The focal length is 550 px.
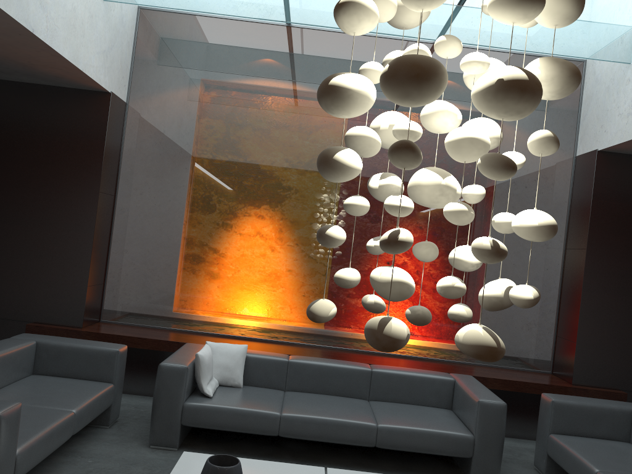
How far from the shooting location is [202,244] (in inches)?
236

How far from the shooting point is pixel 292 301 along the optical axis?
600 centimetres

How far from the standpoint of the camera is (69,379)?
4428mm

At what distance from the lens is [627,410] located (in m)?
4.55

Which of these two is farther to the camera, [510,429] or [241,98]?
[241,98]

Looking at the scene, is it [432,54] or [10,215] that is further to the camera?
[432,54]

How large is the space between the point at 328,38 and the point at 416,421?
161 inches

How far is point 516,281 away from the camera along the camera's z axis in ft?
19.8

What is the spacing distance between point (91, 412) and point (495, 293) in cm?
348

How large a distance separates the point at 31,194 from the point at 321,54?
3.37 metres

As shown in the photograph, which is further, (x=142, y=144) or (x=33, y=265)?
(x=142, y=144)

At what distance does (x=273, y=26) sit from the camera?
605 cm

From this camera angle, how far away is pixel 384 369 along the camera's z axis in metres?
4.95

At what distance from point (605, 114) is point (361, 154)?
4.94 m

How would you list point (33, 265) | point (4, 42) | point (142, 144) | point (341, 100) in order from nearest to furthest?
point (341, 100) → point (4, 42) → point (33, 265) → point (142, 144)

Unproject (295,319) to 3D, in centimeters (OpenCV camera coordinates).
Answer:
(-23, 90, 600)

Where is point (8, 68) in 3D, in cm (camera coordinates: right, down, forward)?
(-284, -156, 506)

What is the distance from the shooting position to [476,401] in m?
4.27

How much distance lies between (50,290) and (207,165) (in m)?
2.04

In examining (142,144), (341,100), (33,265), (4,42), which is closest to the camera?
(341,100)

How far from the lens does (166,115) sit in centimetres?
602

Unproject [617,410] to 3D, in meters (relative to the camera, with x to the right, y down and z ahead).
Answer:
(2.51, 1.44, 4.55)

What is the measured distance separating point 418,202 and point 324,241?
0.37 metres
